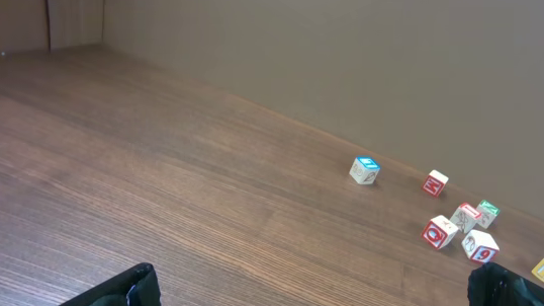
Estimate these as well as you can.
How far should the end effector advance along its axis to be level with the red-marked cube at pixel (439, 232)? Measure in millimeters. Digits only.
272
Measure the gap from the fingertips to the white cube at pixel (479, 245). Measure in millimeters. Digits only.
394
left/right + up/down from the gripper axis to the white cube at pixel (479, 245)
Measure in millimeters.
205 right; 209 down
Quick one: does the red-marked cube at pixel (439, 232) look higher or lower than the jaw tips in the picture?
higher
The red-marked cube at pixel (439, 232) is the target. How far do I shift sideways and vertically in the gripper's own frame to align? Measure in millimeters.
153 right; 194 down
